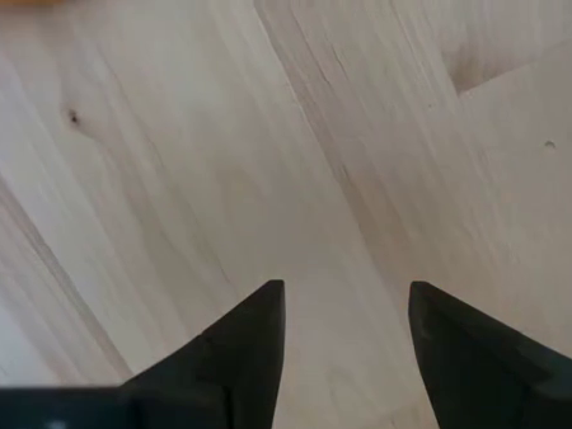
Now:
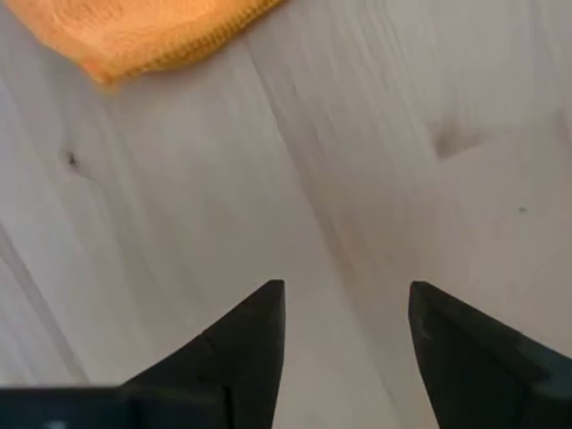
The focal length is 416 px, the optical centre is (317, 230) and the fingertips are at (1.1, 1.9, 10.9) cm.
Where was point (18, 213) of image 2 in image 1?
[26, 179]
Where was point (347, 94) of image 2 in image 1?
[356, 29]
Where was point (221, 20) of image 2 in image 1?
out of view
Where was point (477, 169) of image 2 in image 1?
[499, 103]
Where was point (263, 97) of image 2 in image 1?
[265, 37]
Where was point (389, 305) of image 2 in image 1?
[413, 261]
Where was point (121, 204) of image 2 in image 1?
[129, 165]
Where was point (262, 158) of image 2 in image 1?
[270, 108]
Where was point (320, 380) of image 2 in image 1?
[345, 340]
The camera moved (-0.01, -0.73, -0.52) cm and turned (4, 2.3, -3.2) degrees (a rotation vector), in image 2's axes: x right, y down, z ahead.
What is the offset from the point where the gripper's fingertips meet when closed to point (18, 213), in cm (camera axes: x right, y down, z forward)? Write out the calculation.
In image 1: (26, 179)
Lens distortion: small
With the camera's turn undone = (26, 179) rotated by (-4, -2.3, 3.2) degrees = (5, 190)
Disparity in y = 190 - 213 = -23 px
Pixels from centre = 190 - 230 = -40 px
Depth = (focal length * move down - pixels from centre * move ahead) / disparity = (416 * (-0.73) - (-40) * (-0.52)) / (-23) = (-303.68 - 20.8) / (-23) = -324.48 / (-23) = 14.1 cm
Right of the camera ≈ -10.3 cm
Down from the camera ≈ -0.6 cm
Offset = (right, down, depth) - fingertips = (-10.3, -0.6, 14.1) - (1.1, 1.9, 10.9) = (-11.4, -2.5, 3.2) cm
Would closing now pinch that exact spot? no
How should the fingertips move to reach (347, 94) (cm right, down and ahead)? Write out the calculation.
In image 1: (356, 29)
Lens distortion: small
With the camera's turn undone = (356, 29) rotated by (-4, -2.3, 3.2) degrees = (348, 66)
Disparity in y = 66 - 94 = -28 px
Pixels from centre = 66 - 230 = -164 px
Depth = (focal length * move down - pixels from centre * move ahead) / disparity = (416 * (-0.73) - (-164) * (-0.52)) / (-28) = (-303.68 - 85.28) / (-28) = -388.96 / (-28) = 13.9 cm
Right of the camera = (x - centre x) * depth / focal length = (347 - 317) * 13.9 / 416 = 1.0 cm
Down from the camera = (y - centre y) * depth / focal length = (94 - 230) * 13.9 / 416 = -4.5 cm
Offset = (right, down, depth) - fingertips = (1.0, -4.5, 13.9) - (1.1, 1.9, 10.9) = (-0.1, -6.4, 3.0) cm
Would closing now pinch that exact spot? no
